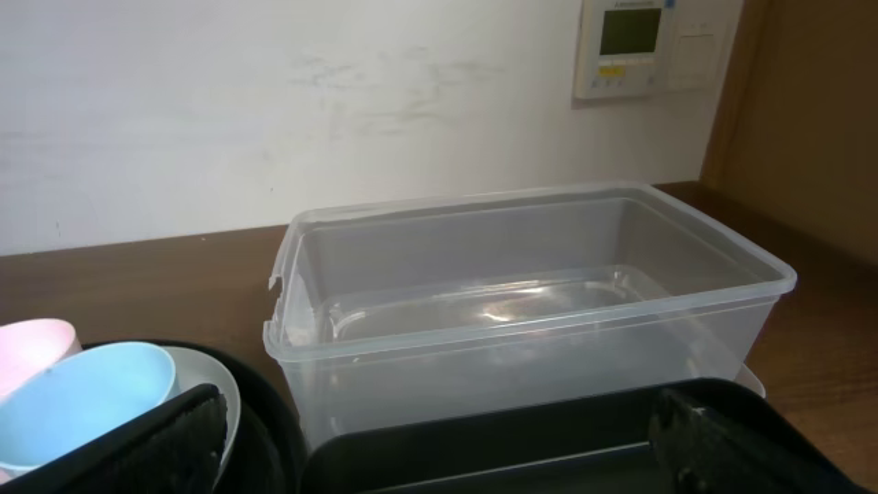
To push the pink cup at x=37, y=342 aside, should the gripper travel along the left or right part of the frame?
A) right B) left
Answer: B) left
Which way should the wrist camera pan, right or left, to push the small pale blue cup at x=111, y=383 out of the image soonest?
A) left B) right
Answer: B) right
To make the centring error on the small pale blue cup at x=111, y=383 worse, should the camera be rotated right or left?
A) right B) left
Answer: A) right
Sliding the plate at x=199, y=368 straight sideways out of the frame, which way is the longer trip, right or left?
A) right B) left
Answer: A) right
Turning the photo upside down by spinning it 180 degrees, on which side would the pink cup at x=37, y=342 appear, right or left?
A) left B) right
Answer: B) right
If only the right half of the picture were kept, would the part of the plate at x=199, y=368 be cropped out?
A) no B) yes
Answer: B) yes
